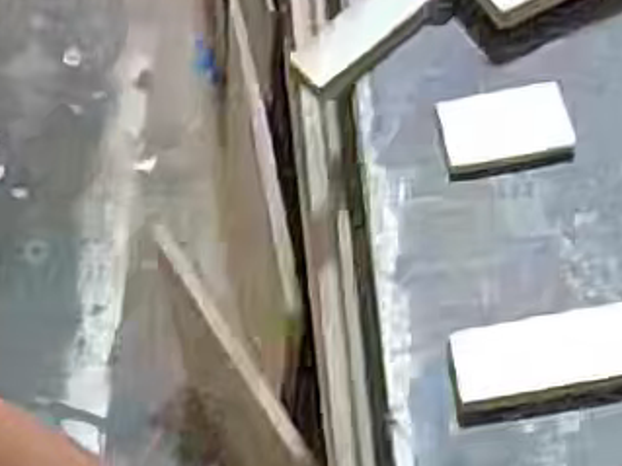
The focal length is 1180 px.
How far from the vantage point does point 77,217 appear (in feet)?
5.964

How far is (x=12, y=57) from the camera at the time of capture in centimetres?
183.5

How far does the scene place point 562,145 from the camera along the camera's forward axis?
70.5 centimetres

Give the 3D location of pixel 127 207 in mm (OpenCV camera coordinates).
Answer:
(-274, -38, 1817)

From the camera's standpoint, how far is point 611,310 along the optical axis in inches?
24.96

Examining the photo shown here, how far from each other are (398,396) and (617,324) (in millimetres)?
126

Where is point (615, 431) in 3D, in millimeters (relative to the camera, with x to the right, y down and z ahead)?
(162, 106, 617)

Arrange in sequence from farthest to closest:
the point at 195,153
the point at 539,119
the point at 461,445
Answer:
the point at 195,153 → the point at 539,119 → the point at 461,445

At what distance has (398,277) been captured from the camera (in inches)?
26.62

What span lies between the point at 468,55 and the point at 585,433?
0.874ft

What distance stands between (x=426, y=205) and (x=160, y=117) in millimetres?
1174

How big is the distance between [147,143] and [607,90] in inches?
46.85

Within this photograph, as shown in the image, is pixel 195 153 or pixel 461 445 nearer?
pixel 461 445

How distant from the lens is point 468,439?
2.054ft

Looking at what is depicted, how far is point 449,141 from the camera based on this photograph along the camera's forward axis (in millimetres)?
711

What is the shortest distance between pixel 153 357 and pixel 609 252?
1.104m

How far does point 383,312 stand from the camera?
663 mm

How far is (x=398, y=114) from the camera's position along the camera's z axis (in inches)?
29.11

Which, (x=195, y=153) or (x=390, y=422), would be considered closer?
(x=390, y=422)

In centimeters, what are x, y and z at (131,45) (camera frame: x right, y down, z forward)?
(-27.5, -28.9, 186.8)

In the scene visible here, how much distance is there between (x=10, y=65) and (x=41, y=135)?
0.117m

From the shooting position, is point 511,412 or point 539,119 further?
point 539,119

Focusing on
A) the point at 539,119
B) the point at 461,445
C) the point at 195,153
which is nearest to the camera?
the point at 461,445
